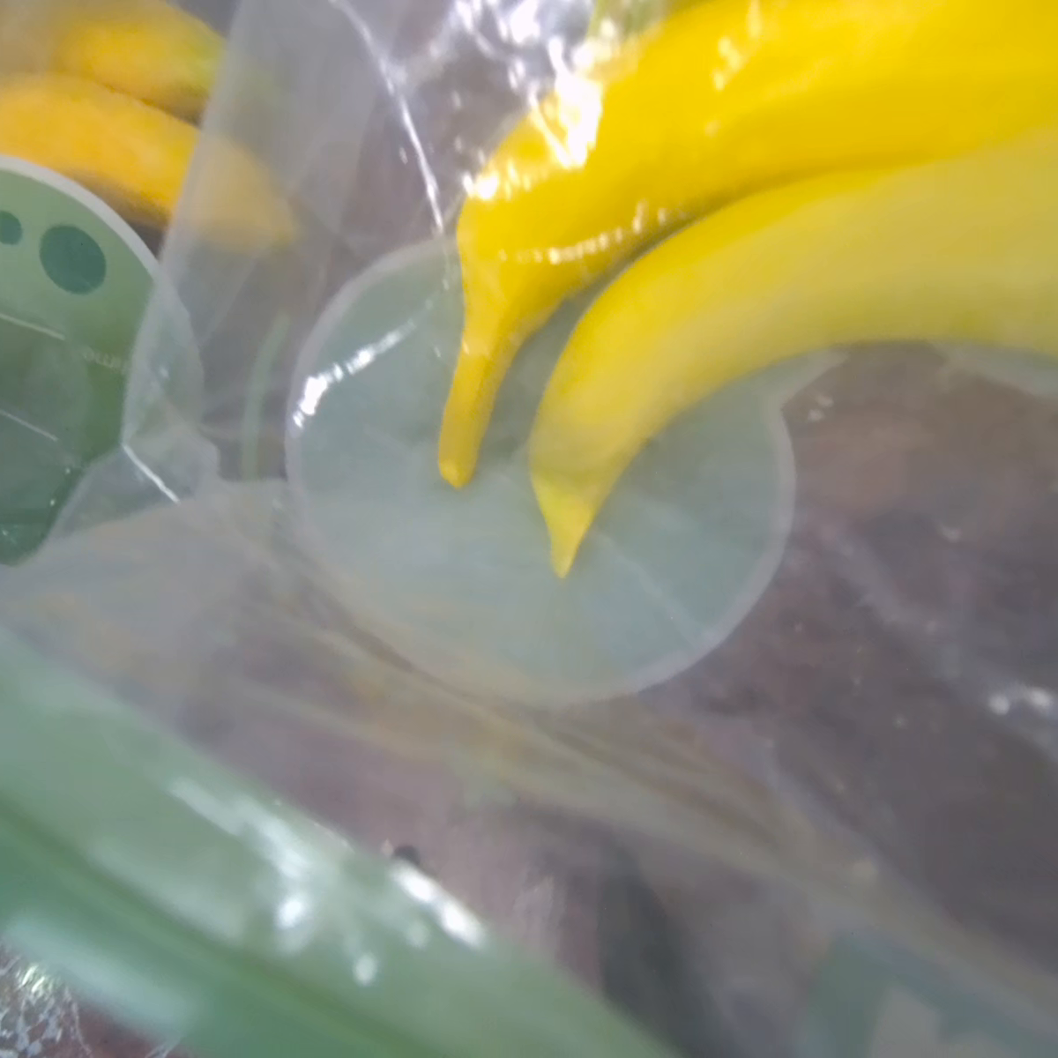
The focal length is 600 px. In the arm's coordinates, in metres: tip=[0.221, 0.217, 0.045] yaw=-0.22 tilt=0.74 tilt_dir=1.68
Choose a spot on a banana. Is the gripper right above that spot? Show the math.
Banana: pixel (757, 93)
Spot straight below the gripper: (558, 821)
Offset right in the picture ≈ 0.047 m
Offset up in the picture ≈ 0.124 m
Picture right, in the arm's axes = (cos(yaw), sin(yaw)) = (cos(-0.22), sin(-0.22)) = (0.976, -0.218)
Picture up, in the arm's axes = (-sin(yaw), cos(yaw)) = (0.218, 0.976)
Move = offset right × picture right + offset up × picture up = 0.047 × (0.976, -0.218) + 0.124 × (0.218, 0.976) = (0.073, 0.111) m
Target = tip + move = (0.221, 0.217) + (0.073, 0.111) = (0.294, 0.328) m
Length of the move = √(0.073² + 0.111²) = 0.133 m
Lined up (within 0.02 m)? 0.133 ≥ 0.02, so no
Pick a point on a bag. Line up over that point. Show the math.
Bag: pixel (834, 721)
Spot straight below the gripper: (558, 821)
Offset right in the picture ≈ 0.057 m
Offset up in the picture ≈ 0.021 m
Picture right, in the arm's axes = (cos(yaw), sin(yaw)) = (cos(-0.22), sin(-0.22)) = (0.976, -0.218)
Picture up, in the arm's axes = (-sin(yaw), cos(yaw)) = (0.218, 0.976)
Move = offset right × picture right + offset up × picture up = 0.057 × (0.976, -0.218) + 0.021 × (0.218, 0.976) = (0.060, 0.008) m
Target = tip + move = (0.221, 0.217) + (0.060, 0.008) = (0.281, 0.225) m
Length of the move = √(0.060² + 0.008²) = 0.061 m
Lined up to begin with (within 0.02 m)? 0.061 ≥ 0.02, so no
